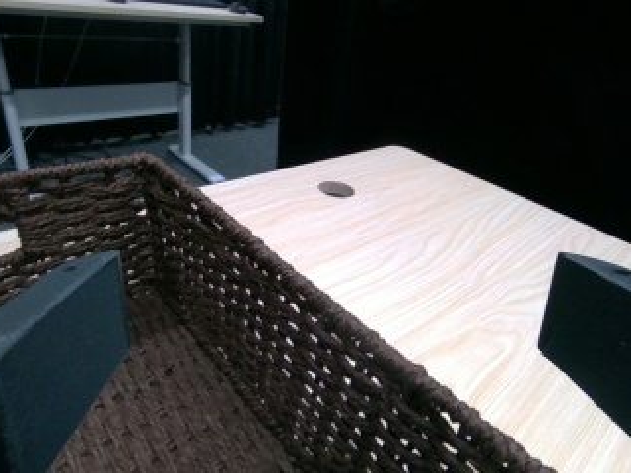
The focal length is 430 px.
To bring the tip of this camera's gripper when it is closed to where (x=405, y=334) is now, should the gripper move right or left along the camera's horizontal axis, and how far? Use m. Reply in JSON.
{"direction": "right", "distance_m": 0.070}

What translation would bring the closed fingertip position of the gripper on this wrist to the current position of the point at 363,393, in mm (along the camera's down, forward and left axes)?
(61, 75, -17)

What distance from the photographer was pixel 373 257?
17.87 inches

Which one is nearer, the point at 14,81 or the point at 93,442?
the point at 93,442

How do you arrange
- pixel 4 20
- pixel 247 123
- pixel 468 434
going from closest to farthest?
pixel 468 434 < pixel 4 20 < pixel 247 123

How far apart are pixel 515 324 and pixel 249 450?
26.8 centimetres

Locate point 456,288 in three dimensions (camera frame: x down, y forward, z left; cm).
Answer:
(5.2, 42.8, -13.8)

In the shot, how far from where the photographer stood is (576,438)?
0.299m

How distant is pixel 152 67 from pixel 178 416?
2.277 m

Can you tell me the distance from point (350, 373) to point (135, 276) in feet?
0.699

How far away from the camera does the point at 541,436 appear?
0.967 feet

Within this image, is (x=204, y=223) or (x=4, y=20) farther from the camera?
(x=4, y=20)

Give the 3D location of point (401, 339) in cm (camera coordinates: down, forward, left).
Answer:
(8.5, 35.4, -7.0)

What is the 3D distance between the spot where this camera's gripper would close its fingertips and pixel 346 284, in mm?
296

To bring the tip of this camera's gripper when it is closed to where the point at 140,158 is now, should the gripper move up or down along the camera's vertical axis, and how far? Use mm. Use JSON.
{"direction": "up", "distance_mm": 61}

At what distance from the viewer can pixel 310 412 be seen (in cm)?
22.6

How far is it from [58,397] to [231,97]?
2748 mm

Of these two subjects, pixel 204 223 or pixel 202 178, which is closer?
pixel 204 223

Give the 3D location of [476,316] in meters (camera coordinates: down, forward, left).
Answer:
(0.073, 0.395, -0.145)

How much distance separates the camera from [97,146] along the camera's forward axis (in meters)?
2.226

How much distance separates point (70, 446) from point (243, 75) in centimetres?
263.4

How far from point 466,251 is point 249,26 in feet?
7.861

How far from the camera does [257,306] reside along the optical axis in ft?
0.773

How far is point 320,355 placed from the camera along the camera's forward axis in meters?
0.202

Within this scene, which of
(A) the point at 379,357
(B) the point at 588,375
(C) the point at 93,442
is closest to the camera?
(B) the point at 588,375

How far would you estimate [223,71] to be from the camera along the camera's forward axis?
98.34 inches

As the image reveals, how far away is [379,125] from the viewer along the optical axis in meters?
1.368
